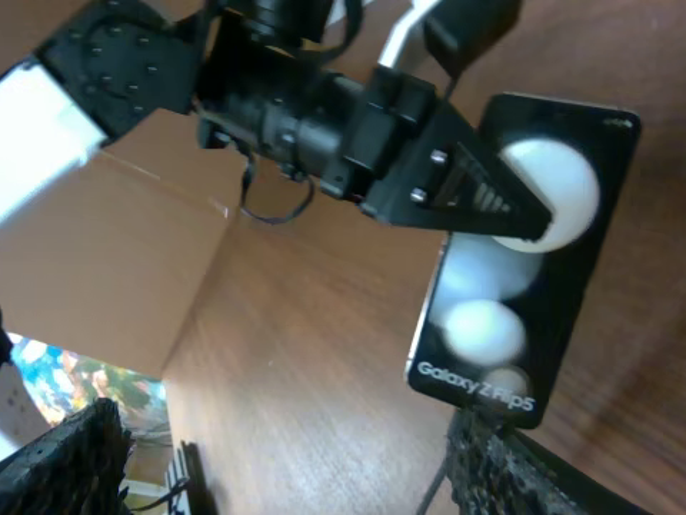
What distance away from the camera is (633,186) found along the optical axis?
277mm

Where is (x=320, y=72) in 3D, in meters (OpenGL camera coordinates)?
(-0.012, 0.101, -0.252)

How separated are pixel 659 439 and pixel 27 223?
0.919 m

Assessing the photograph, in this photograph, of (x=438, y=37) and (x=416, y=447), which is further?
(x=416, y=447)

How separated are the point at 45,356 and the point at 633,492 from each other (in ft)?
8.477

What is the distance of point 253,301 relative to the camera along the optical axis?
0.691 metres

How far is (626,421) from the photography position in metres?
0.235

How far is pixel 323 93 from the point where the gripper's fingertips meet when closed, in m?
0.191

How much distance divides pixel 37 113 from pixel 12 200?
0.054 metres

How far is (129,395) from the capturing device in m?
2.430

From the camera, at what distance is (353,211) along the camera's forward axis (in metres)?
0.537

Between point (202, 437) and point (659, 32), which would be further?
point (202, 437)

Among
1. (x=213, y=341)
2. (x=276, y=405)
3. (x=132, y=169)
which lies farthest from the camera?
(x=132, y=169)

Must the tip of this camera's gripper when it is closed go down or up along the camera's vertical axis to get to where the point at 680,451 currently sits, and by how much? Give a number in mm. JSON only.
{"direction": "down", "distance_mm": 49}

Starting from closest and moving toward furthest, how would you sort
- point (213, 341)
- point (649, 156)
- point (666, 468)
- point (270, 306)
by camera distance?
point (666, 468) < point (649, 156) < point (270, 306) < point (213, 341)

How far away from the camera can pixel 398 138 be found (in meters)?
0.224

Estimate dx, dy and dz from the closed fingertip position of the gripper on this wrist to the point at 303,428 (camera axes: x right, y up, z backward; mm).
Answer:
(-29, -134, -360)

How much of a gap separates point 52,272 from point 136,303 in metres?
0.170

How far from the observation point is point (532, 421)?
0.806 feet

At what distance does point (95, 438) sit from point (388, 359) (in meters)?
0.328

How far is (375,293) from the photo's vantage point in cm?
44.3

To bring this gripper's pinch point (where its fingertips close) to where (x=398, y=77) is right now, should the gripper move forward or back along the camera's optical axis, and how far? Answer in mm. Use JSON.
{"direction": "forward", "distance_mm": 121}

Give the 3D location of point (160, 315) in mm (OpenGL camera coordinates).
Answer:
(-385, -123, -945)

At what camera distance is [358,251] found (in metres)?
0.496

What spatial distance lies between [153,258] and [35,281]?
0.222 m

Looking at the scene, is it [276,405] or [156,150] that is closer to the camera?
[276,405]

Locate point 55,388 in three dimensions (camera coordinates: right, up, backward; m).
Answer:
(-1.498, -0.683, -2.258)
